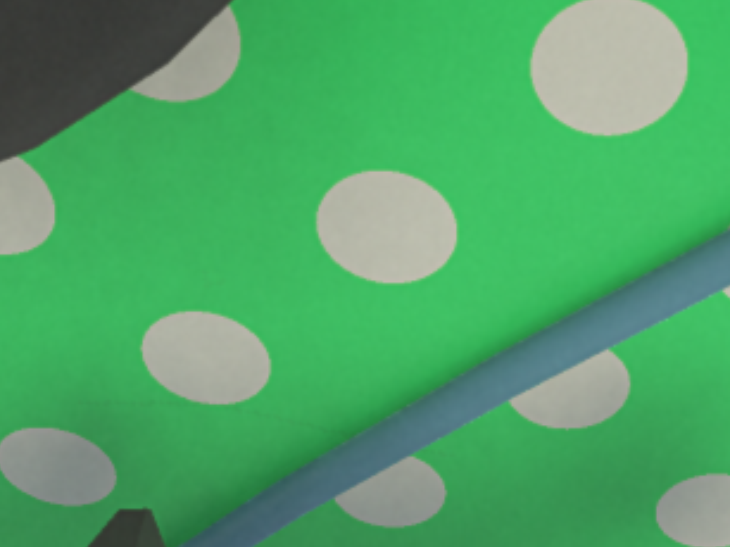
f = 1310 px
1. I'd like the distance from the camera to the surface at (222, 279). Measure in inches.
5.5 inches.
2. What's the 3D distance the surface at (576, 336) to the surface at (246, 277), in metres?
0.035 metres.
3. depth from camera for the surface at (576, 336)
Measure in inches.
5.2 inches.
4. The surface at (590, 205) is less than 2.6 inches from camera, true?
Nope.
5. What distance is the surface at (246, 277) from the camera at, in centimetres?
13.8 centimetres.
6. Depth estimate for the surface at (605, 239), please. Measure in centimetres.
12.9 centimetres.
